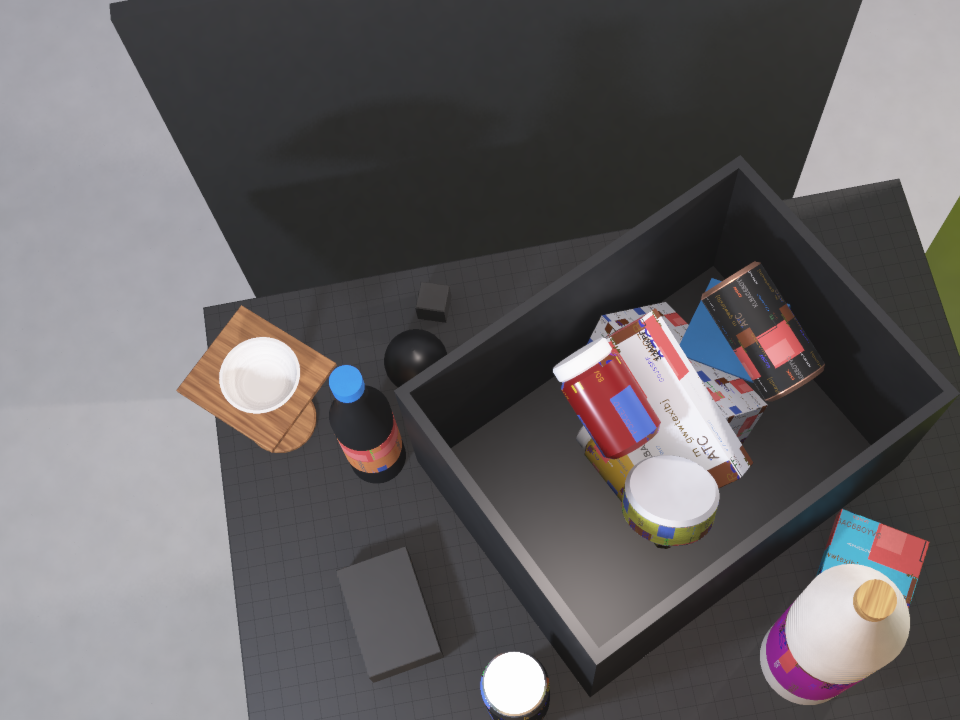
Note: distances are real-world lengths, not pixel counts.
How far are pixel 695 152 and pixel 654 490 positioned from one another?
742 mm

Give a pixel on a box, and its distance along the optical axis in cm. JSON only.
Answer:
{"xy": [389, 614], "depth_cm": 129.4}

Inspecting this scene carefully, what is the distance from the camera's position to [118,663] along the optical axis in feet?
7.16

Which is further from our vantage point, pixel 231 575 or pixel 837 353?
pixel 231 575

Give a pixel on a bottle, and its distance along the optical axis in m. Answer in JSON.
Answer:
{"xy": [835, 634], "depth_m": 1.047}

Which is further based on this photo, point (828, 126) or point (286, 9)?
point (828, 126)

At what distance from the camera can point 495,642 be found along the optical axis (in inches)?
51.83

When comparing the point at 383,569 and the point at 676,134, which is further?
the point at 676,134

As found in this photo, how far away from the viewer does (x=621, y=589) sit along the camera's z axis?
4.350ft

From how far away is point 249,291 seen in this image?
2.42 metres

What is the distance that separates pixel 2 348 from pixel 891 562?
170.2 centimetres

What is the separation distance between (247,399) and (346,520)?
18.3cm

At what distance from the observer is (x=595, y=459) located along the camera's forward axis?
4.360ft

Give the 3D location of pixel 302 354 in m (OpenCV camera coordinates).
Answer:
(-0.174, -0.005, 1.293)

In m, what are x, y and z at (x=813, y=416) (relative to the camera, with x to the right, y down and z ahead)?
(0.350, 0.059, 1.381)

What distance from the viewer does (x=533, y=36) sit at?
57.97 inches

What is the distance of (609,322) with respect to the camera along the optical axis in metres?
1.31

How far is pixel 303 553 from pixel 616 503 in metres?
0.33

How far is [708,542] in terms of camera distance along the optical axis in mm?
1339
